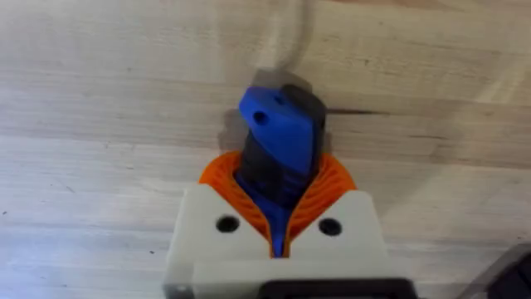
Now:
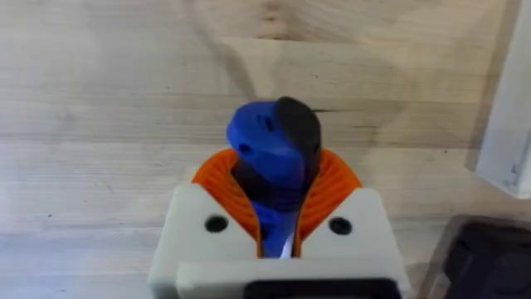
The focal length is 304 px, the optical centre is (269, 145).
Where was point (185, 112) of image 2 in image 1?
[157, 105]
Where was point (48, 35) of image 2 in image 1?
out of view
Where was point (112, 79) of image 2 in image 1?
[38, 52]
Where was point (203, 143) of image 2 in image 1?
[188, 146]
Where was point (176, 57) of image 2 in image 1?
[133, 22]
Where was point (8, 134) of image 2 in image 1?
out of view
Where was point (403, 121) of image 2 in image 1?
[491, 133]
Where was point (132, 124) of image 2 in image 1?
[83, 118]
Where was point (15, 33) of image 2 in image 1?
out of view
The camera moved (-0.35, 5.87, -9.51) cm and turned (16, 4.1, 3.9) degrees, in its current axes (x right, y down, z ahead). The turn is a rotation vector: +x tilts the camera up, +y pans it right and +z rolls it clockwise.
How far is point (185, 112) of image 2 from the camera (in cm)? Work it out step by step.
Match in image 1: (157, 105)
Lens distortion: small
Corrected for the turn = (157, 105) rotated by (-16, -4.1, -3.9) degrees = (131, 199)
Shift in y = 199 − 112 = 87 px
Pixels from centre = 199 − 145 = 54 px
Depth = (focal length × move down − pixels from centre × move ahead) / shift = (304 × 5.87 − 54 × (-9.51)) / 87 = (1784.48 − (-513.54)) / 87 = 2298.02 / 87 = 26.4 cm
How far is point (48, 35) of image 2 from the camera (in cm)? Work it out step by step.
Match in image 1: out of view, so can't triangulate
Depth ≈ 23.4 cm
